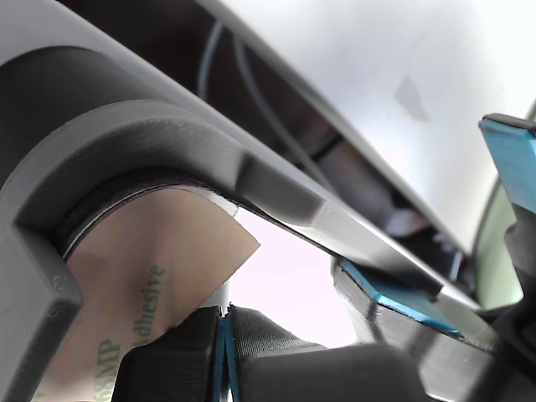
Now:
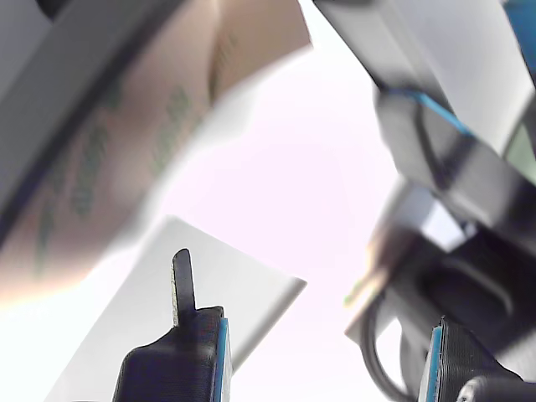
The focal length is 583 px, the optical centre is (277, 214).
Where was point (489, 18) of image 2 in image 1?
[479, 64]
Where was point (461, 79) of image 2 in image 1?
[449, 133]
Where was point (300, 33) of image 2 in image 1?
[249, 249]
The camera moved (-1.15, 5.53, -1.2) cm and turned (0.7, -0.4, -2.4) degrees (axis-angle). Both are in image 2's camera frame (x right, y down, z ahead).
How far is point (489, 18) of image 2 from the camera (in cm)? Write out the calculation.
Same point in image 1: (479, 64)
Lens distortion: too large to triangulate
Depth by eye: about 40.0 cm
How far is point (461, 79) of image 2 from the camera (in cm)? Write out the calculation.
Same point in image 1: (449, 133)
Lens distortion: too large to triangulate
Depth by eye: about 42.0 cm
